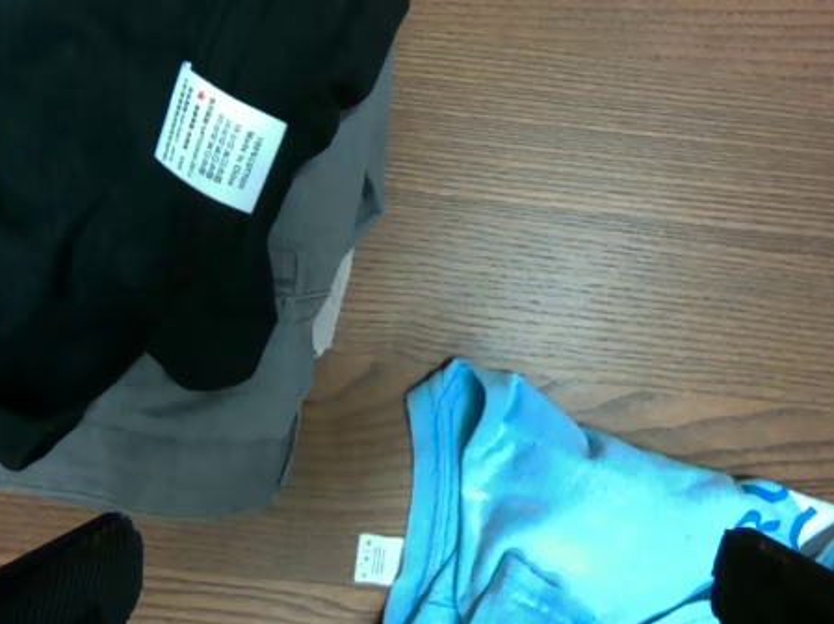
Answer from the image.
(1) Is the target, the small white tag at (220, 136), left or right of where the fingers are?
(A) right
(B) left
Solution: (B) left
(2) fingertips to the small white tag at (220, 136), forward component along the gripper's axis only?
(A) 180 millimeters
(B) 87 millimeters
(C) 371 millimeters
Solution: (B) 87 millimeters
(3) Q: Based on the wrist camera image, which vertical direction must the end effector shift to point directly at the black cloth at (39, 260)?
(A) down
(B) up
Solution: (B) up
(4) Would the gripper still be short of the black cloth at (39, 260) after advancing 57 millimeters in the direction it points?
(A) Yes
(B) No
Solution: (A) Yes
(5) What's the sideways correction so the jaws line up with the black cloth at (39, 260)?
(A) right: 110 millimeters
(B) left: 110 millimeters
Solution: (B) left: 110 millimeters
